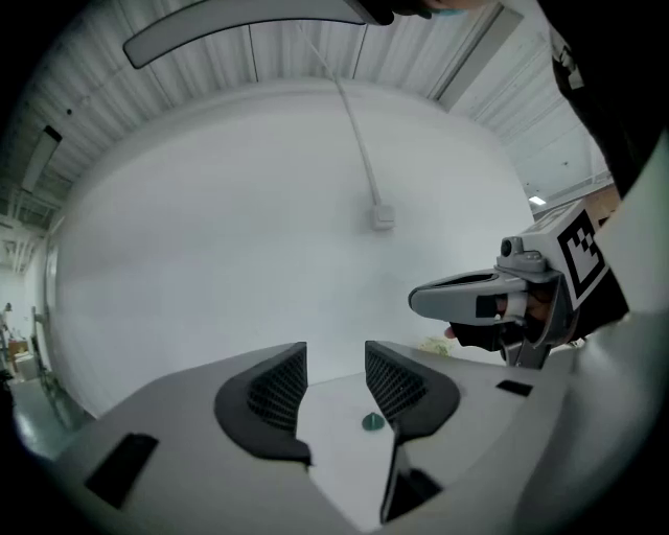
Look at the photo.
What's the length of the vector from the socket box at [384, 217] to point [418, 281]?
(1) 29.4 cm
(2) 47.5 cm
1
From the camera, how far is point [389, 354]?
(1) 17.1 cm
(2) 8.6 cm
2
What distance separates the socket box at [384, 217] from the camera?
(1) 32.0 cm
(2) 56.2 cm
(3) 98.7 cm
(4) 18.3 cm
2
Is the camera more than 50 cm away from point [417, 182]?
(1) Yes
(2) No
1
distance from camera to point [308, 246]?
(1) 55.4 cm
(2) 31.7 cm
1
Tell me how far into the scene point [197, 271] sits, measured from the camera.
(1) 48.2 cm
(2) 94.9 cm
1
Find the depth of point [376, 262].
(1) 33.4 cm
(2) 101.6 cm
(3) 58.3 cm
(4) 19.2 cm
3
